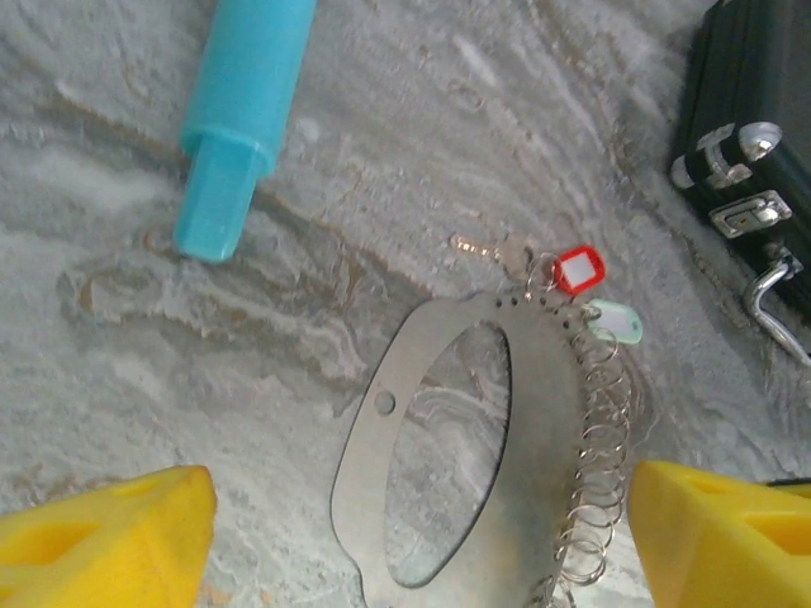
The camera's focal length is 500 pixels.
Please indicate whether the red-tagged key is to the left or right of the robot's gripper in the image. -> right
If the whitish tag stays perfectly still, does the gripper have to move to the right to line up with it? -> yes
